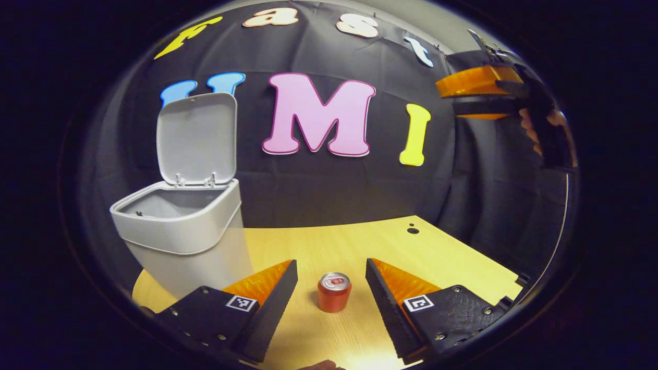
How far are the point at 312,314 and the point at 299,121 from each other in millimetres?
595

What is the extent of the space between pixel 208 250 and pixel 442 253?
70.5 centimetres

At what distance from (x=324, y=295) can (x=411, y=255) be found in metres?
0.40

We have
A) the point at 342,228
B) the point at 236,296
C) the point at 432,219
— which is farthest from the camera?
the point at 432,219

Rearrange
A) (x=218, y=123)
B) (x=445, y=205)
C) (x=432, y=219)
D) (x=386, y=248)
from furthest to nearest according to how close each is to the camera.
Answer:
(x=432, y=219), (x=445, y=205), (x=386, y=248), (x=218, y=123)

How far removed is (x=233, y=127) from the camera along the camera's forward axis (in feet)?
0.85

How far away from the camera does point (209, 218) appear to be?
0.15m

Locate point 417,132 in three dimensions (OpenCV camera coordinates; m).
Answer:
(0.369, -0.254, 0.598)

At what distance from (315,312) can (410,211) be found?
685 mm

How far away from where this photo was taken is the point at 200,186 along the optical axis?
0.27m

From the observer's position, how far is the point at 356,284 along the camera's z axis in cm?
36.8

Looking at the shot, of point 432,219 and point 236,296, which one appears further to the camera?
point 432,219

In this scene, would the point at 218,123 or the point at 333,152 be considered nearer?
the point at 218,123

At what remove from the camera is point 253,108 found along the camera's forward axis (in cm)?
43.3

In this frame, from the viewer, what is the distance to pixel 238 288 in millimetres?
81

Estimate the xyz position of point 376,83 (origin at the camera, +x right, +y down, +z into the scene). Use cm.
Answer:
(17.3, -43.2, 49.6)

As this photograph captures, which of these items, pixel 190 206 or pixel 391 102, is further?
pixel 391 102

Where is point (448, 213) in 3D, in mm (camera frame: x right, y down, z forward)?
(656, 177, 738)

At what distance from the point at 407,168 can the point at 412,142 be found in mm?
129

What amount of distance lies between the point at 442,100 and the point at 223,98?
2.885 feet

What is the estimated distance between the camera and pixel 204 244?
5.53 inches

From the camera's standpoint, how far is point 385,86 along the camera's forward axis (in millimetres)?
509

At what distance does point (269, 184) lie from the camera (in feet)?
1.76
